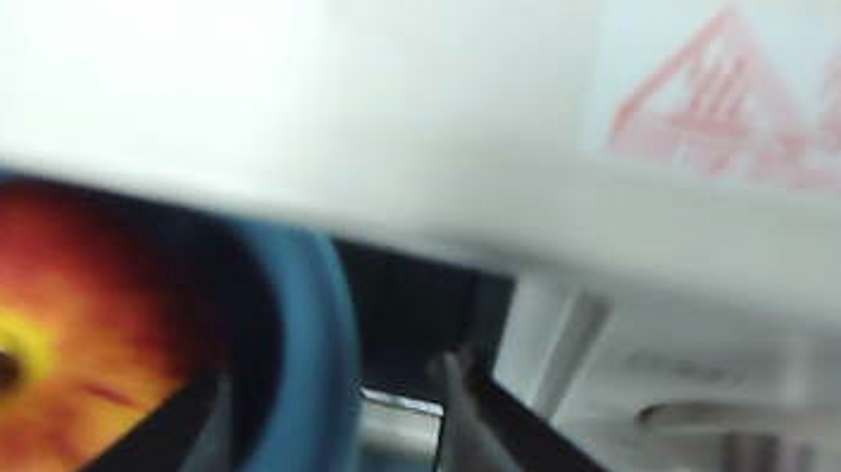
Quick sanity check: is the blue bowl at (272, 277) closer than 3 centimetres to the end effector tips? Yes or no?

No.

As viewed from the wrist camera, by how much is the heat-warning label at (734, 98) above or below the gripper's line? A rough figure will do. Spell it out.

Up by four centimetres.

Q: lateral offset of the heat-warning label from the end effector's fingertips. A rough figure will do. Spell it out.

Right by four centimetres.

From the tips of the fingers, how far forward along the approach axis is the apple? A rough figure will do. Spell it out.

Six centimetres.

